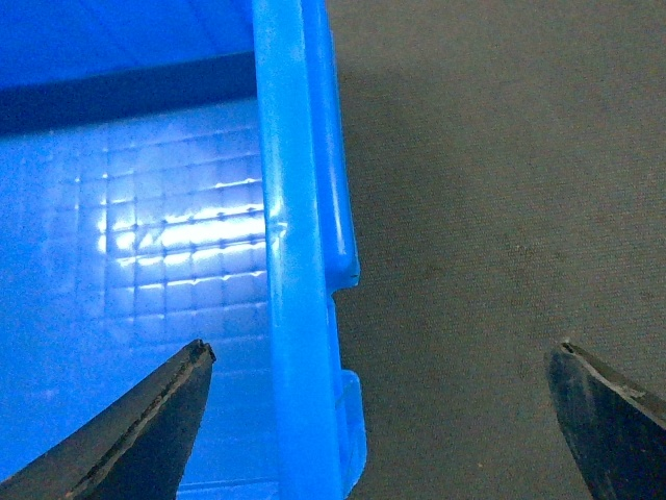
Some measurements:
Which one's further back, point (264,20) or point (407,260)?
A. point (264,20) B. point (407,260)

B

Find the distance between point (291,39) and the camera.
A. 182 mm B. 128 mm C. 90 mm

B

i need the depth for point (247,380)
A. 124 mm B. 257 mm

B

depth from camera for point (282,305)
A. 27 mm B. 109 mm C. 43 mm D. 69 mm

B

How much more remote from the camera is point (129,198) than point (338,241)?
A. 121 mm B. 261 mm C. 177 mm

C

